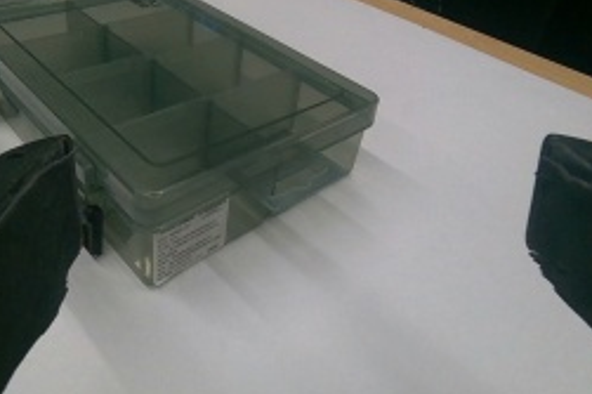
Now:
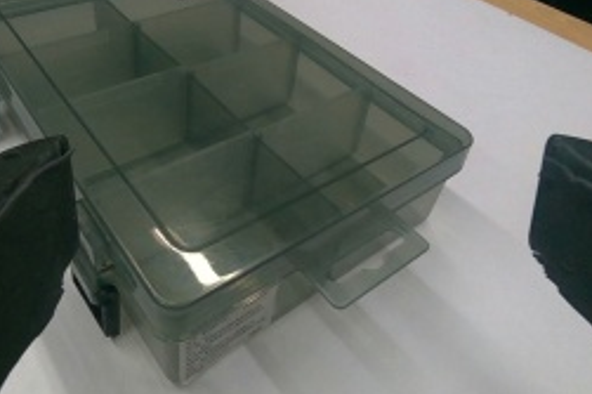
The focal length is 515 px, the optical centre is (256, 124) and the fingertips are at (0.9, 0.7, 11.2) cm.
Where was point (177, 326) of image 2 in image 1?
[150, 218]
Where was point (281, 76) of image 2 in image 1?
[229, 61]
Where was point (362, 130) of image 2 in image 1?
[292, 98]
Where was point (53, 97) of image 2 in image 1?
[44, 75]
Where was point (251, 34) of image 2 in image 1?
[202, 32]
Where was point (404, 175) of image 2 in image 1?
[324, 124]
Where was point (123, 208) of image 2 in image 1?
[108, 142]
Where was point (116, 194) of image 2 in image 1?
[102, 134]
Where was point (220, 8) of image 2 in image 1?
[176, 14]
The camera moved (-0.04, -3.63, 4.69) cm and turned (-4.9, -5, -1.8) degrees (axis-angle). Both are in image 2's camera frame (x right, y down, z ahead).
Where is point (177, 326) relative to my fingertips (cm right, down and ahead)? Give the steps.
In image 1: (150, 218)
Lens distortion: small
Without the rotation = (150, 218) rotated by (4.9, 5, 1.8) degrees = (195, 169)
Shift in y = 169 - 326 = -157 px
Pixels from centre = 169 - 124 = 45 px
Depth = (focal length * move down - pixels from centre * move ahead) / shift = (515 * (-3.63) - 45 * 4.69) / (-157) = (-1869.45 - 211.05) / (-157) = -2080.5 / (-157) = 13.3 cm
Right of the camera = (x - centre x) * depth / focal length = (177 - 256) * 13.3 / 515 = -2.0 cm
Down from the camera = (y - centre y) * depth / focal length = (326 - 124) * 13.3 / 515 = 5.2 cm
From the fingertips = (right, down, depth) - fingertips = (-2.0, 5.2, 13.3) - (0.9, 0.7, 11.2) = (-2.9, 4.5, 2.1) cm
Is that point where the fingertips would close? no
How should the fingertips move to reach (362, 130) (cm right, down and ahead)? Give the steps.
In image 1: (292, 98)
Lens distortion: small
Without the rotation = (292, 98) rotated by (4.9, 5, 1.8) degrees = (340, 55)
Shift in y = 55 - 130 = -75 px
Pixels from centre = 55 - 124 = -69 px
Depth = (focal length * move down - pixels from centre * move ahead) / shift = (515 * (-3.63) - (-69) * 4.69) / (-75) = (-1869.45 - (-323.61)) / (-75) = -1545.84 / (-75) = 20.6 cm
Right of the camera = (x - centre x) * depth / focal length = (362 - 256) * 20.6 / 515 = 4.2 cm
Down from the camera = (y - centre y) * depth / focal length = (130 - 124) * 20.6 / 515 = 0.2 cm
From the fingertips = (right, down, depth) - fingertips = (4.2, 0.2, 20.6) - (0.9, 0.7, 11.2) = (3.3, -0.5, 9.4) cm
Is that point where the fingertips would close? no
